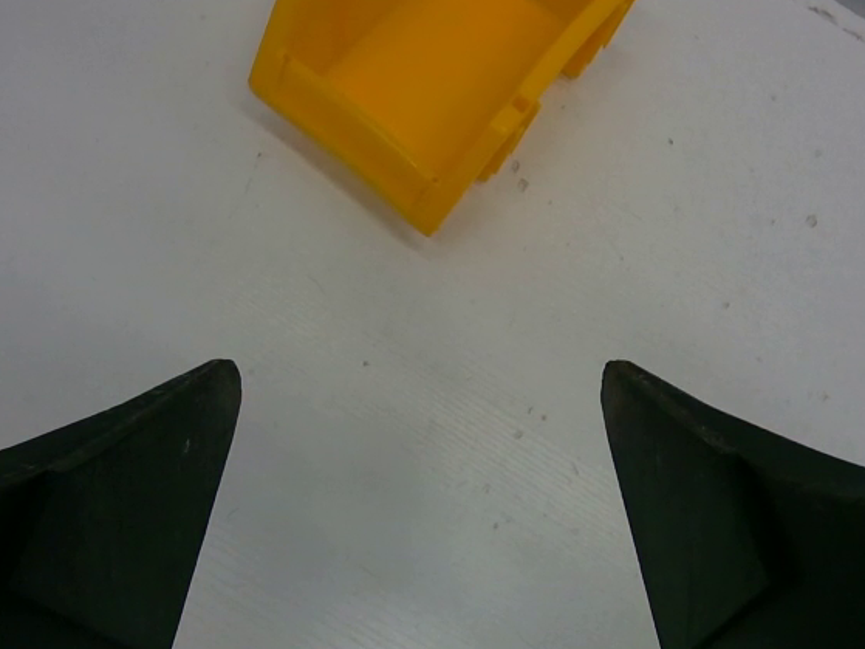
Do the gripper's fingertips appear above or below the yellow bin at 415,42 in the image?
below
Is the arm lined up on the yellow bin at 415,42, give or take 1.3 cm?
no
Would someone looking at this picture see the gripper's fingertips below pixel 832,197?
yes
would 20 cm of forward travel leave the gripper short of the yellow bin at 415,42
yes
